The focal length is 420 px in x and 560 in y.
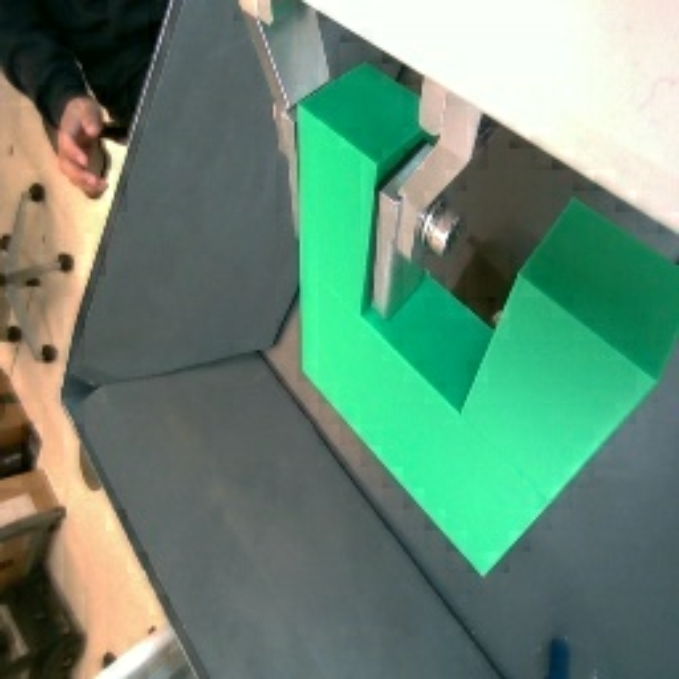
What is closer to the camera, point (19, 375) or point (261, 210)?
point (261, 210)

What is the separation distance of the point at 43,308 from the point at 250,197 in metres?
2.113

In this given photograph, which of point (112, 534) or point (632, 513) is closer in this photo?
point (632, 513)

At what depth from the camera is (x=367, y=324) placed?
0.140 metres

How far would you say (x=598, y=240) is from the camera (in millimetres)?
95

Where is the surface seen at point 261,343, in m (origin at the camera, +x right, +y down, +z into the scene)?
(-0.087, 0.004, 0.508)

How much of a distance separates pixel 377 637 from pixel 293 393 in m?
0.219

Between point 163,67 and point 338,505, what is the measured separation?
37.8cm

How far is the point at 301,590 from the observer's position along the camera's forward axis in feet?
1.357

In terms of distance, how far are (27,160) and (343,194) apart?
8.479 ft

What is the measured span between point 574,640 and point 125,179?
541mm

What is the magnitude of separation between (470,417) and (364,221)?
53 millimetres

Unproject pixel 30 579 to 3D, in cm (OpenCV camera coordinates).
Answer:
(-190.1, 113.9, 258.5)

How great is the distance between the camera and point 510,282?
14.85 inches

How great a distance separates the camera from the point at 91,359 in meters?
0.488

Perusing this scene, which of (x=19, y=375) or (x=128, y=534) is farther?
(x=19, y=375)

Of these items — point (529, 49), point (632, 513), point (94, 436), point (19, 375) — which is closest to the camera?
point (529, 49)

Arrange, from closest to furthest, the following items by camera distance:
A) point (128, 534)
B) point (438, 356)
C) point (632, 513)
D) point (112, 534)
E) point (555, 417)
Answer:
1. point (555, 417)
2. point (438, 356)
3. point (632, 513)
4. point (128, 534)
5. point (112, 534)

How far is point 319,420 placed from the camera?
0.487 meters

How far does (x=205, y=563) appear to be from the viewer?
0.422 meters

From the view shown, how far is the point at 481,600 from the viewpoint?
0.400m

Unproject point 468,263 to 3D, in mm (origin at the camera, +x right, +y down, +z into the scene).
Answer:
(130, -54, 395)

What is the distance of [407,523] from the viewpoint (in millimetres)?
436
